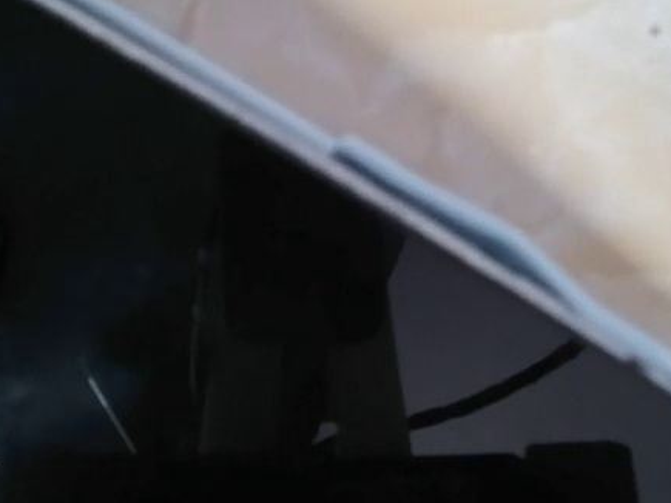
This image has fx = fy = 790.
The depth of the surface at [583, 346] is 0.085 m.
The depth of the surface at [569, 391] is 0.085 m.
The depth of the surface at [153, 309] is 0.082 m.
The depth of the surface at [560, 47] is 0.106 m.
